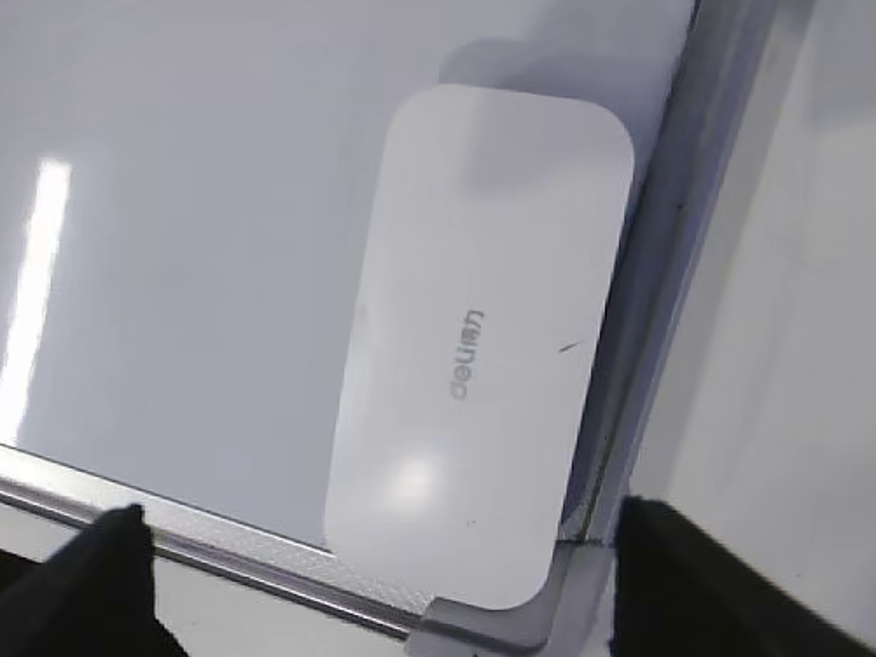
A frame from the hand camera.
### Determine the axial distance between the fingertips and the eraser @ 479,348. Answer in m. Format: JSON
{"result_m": 0.104}

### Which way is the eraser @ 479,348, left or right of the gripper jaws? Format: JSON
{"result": "right"}

